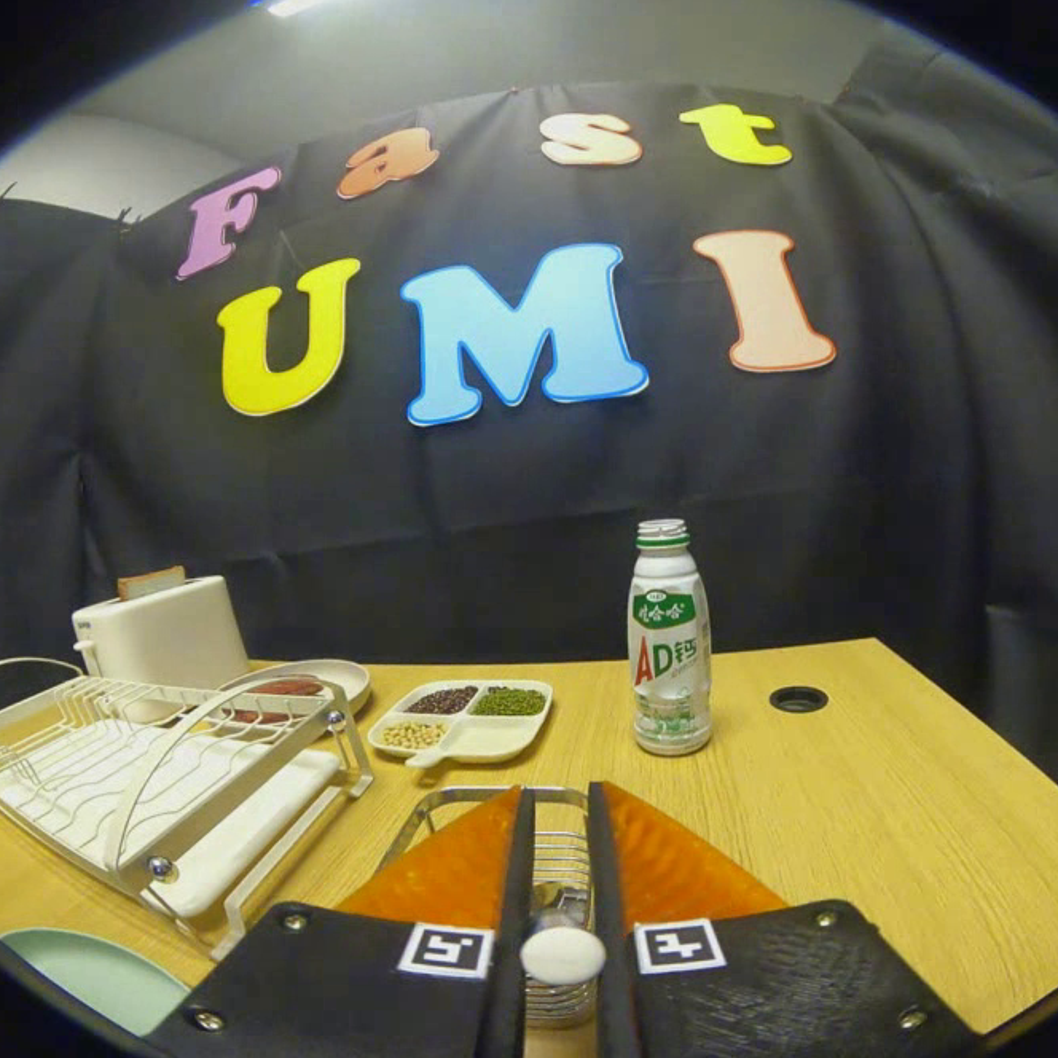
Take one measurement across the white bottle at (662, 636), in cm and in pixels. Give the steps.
True size ≈ 5.8 cm
Edges: (628, 639), (709, 634)
Size in the image = √((709 - 628)² + (639 - 634)²) = 81 px
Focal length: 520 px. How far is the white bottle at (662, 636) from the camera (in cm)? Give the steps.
Depth = focal length × true size / size in the image = 520 × 5.8 / 81 = 37.2 cm
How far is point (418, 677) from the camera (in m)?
0.60
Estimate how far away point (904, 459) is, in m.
0.63
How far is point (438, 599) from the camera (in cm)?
72.3
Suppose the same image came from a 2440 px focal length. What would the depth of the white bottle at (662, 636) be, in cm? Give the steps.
Depth = focal length × true size / size in the image = 2440 × 5.8 / 81 = 174.7 cm
